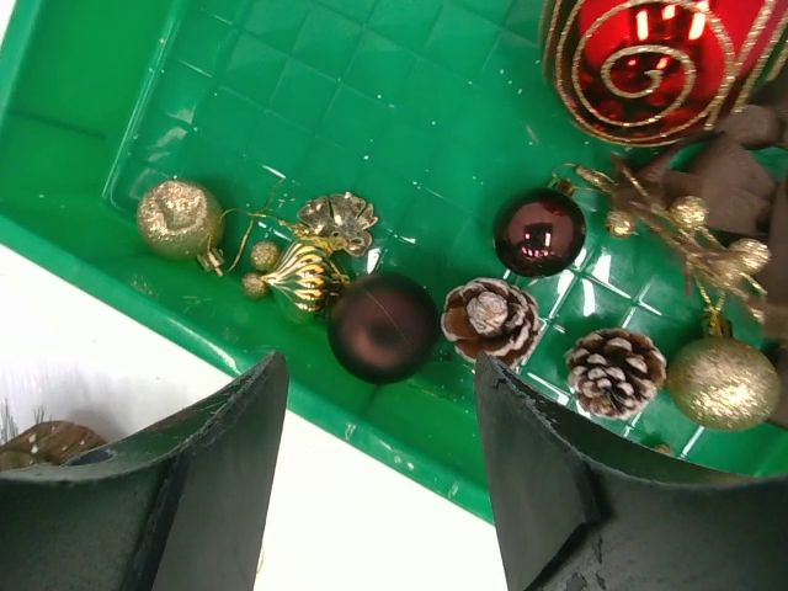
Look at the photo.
Give the distance from the end effector fingertips to the gold ornament near column 179, row 214. Answer in meters. Number only.
Answer:
0.121
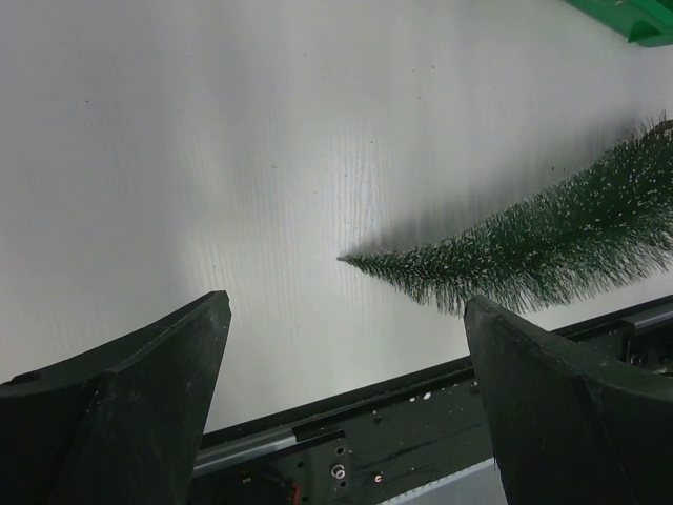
Give the distance from the end effector fingertips to the green tray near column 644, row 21. Answer in meters. Number only.
Answer:
0.429
